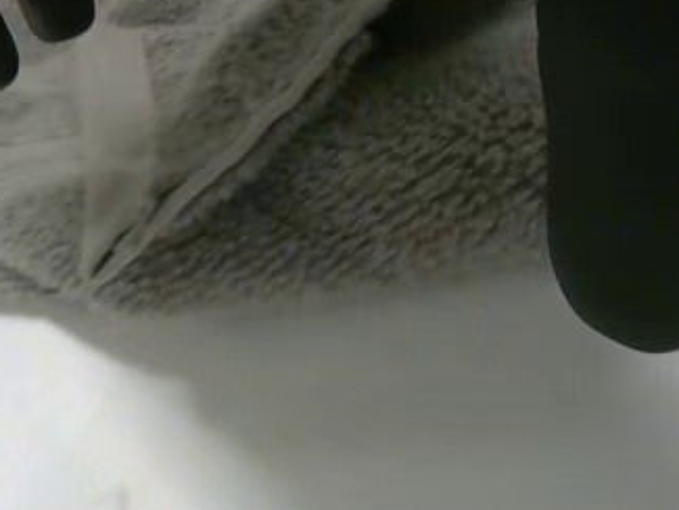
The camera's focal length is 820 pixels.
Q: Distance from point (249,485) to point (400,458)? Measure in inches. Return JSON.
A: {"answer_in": 1.3}
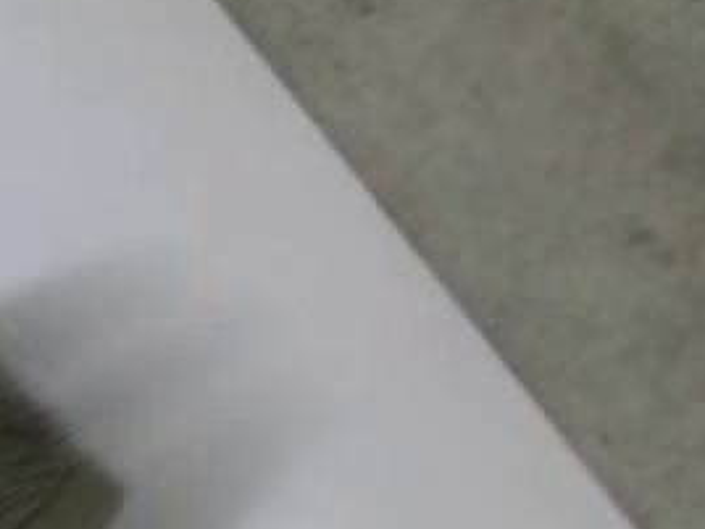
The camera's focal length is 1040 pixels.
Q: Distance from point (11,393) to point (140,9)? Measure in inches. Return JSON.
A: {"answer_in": 11.2}
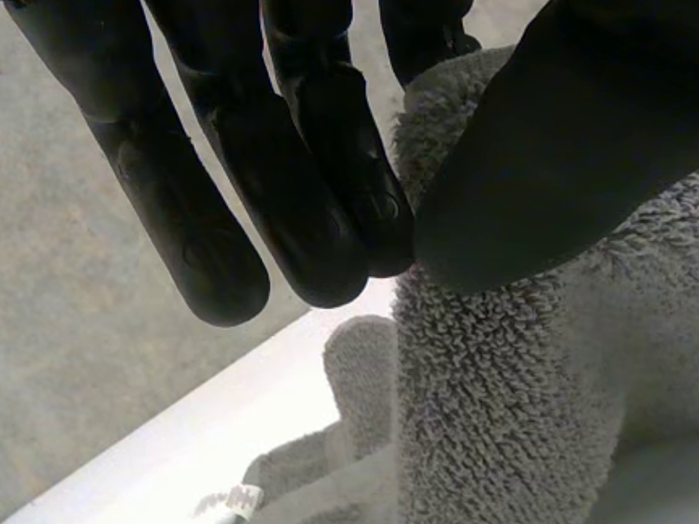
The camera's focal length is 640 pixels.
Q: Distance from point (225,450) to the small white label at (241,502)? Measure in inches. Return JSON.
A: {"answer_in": 4.5}
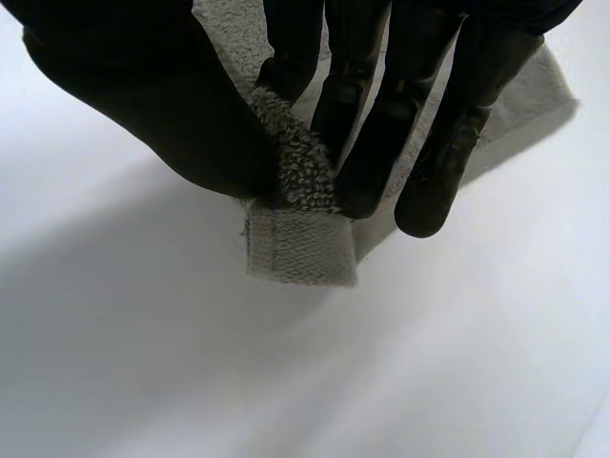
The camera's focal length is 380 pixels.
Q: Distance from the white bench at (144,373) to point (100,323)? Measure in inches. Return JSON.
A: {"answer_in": 1.5}
